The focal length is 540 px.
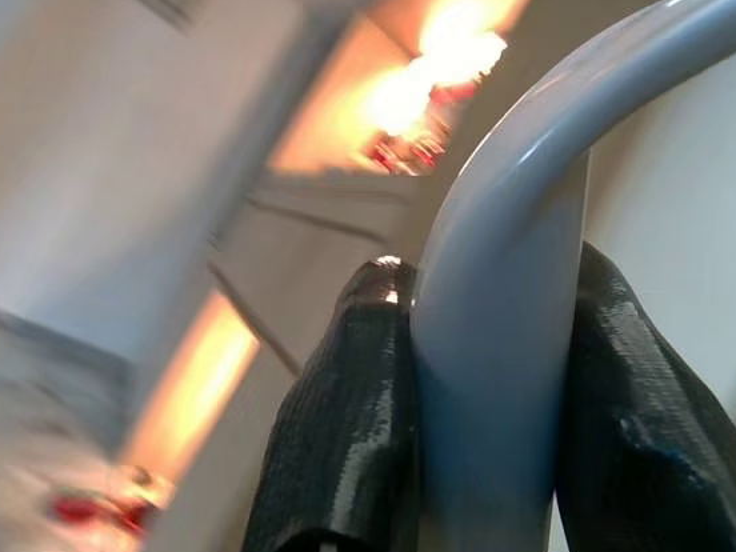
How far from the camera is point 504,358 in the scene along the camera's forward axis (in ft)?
0.211

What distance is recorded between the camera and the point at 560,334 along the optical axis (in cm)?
6.4

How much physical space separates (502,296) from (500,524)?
3.4 centimetres

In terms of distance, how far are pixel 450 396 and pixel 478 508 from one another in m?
0.018

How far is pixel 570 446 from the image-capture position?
6.3 centimetres

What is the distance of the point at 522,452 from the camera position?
0.226ft

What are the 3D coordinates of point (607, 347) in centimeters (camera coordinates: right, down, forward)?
(2.8, 0.8, 6.2)

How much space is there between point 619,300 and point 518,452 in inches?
0.92

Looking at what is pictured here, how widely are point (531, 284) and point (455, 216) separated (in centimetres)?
1.2

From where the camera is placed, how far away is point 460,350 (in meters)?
0.065

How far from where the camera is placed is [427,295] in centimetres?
6.5

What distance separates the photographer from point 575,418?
0.204ft

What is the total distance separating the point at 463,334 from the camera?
64 millimetres

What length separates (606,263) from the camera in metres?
0.076

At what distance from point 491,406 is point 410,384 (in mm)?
12

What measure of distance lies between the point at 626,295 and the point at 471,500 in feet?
0.112

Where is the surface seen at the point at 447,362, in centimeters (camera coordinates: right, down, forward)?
(1.0, 1.0, 6.6)

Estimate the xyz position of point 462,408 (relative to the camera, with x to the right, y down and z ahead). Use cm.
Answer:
(1.2, 1.7, 6.7)
